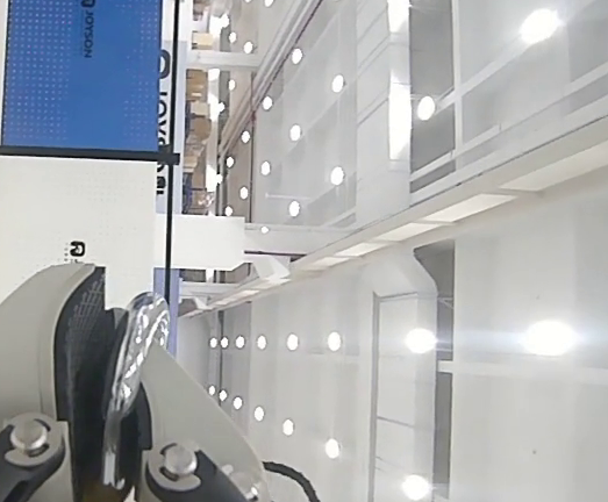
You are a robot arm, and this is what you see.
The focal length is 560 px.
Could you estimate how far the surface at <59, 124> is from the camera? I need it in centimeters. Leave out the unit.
299.5

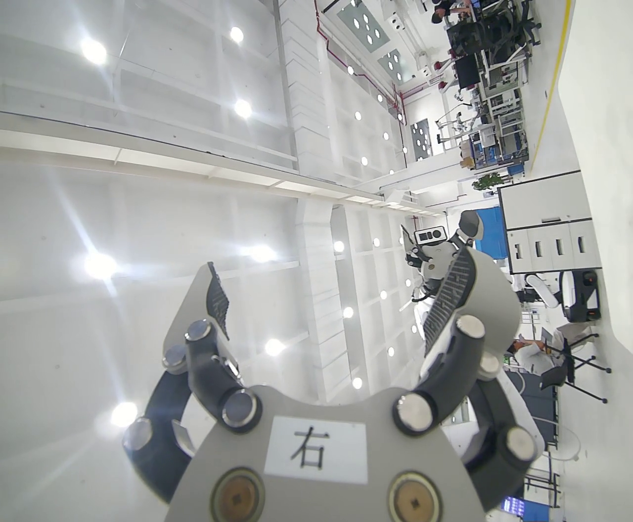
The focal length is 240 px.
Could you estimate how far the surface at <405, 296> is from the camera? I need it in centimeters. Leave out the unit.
709.0

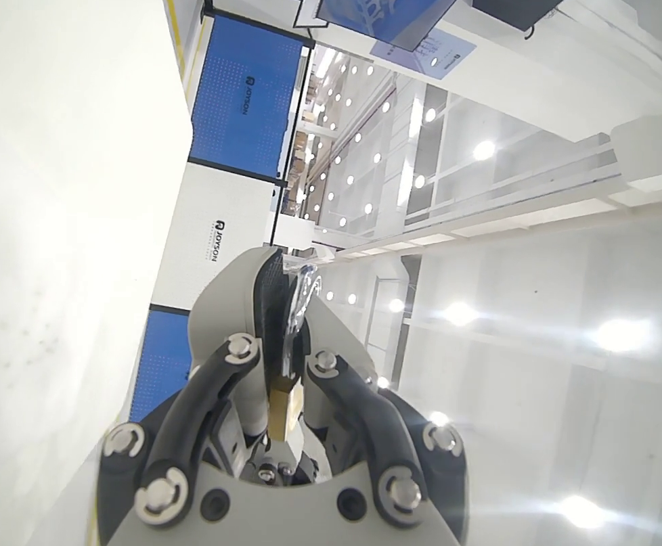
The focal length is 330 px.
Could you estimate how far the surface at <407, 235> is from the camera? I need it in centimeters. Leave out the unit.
867.6

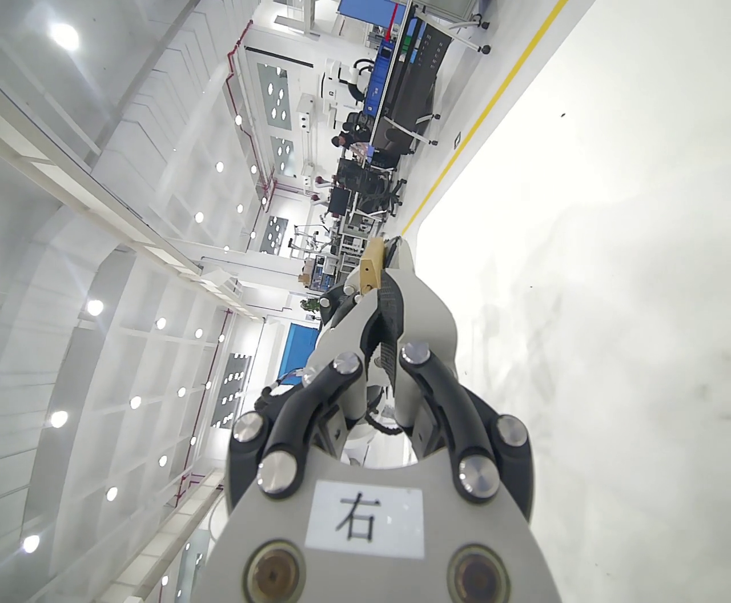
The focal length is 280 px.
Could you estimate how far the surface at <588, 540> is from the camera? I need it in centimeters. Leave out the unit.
17.9

